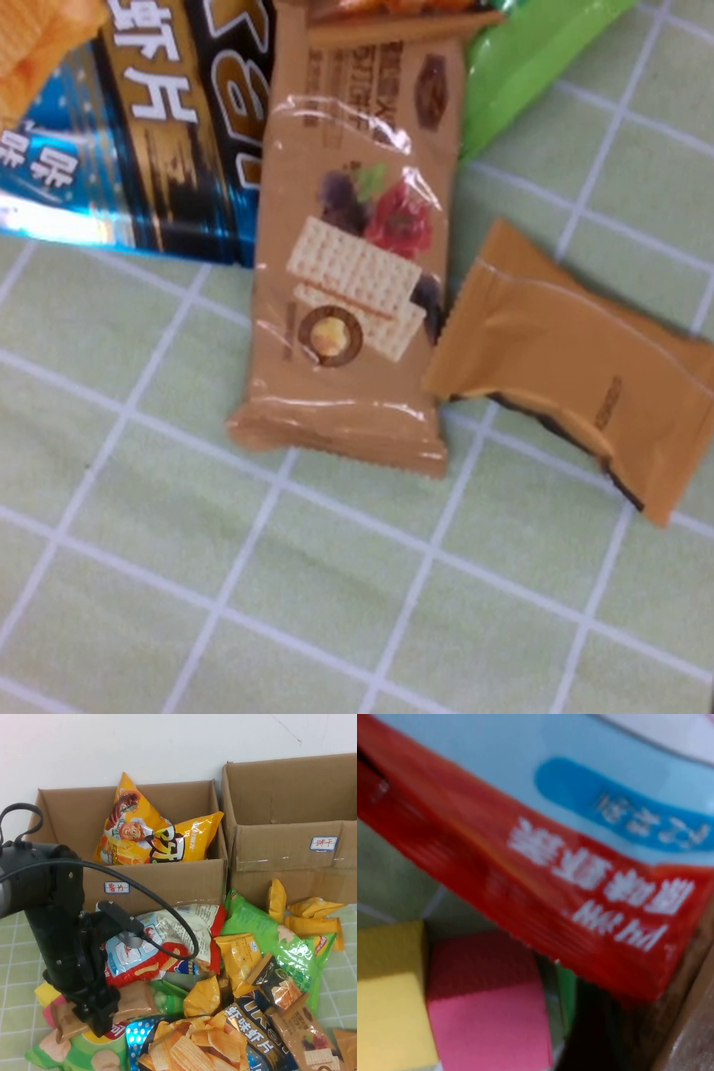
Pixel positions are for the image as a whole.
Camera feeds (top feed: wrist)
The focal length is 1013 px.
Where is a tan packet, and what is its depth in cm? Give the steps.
Pixel: (592, 369)
Endpoints: (457, 300), (708, 445)
Span in the image = sqrt((708 - 457)^2 + (445 - 300)^2) = 290 px
Actual span: about 8.2 cm
Distance = focal length * actual span / span in the image = 1013 * 8.2 / 290 = 28.6 cm
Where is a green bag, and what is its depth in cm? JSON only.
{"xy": [525, 59], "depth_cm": 28.5}
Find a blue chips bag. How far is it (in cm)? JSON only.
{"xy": [106, 134], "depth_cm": 27.4}
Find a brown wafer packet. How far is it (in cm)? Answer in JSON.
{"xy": [355, 283], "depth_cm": 27.7}
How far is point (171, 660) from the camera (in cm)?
26.4
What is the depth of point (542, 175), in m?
0.315
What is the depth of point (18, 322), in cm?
28.4
